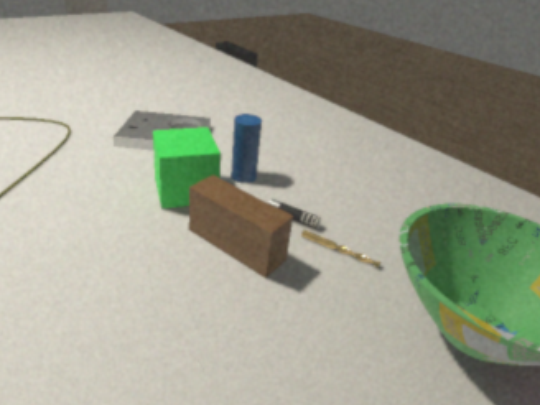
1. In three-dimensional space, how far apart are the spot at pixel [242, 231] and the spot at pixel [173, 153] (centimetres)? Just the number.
8.8
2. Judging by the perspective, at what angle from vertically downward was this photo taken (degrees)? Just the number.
56
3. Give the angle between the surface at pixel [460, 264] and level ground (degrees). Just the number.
54
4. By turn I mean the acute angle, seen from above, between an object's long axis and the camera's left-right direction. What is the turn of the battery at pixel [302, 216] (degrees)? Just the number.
28
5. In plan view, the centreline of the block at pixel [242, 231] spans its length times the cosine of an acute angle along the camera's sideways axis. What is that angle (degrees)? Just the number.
37
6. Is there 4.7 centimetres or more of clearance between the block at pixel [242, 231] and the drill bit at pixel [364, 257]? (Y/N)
N
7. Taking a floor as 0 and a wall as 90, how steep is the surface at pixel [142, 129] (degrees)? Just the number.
0
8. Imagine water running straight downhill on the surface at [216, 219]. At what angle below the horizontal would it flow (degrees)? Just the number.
90
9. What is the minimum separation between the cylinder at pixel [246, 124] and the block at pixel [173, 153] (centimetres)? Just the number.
2.1
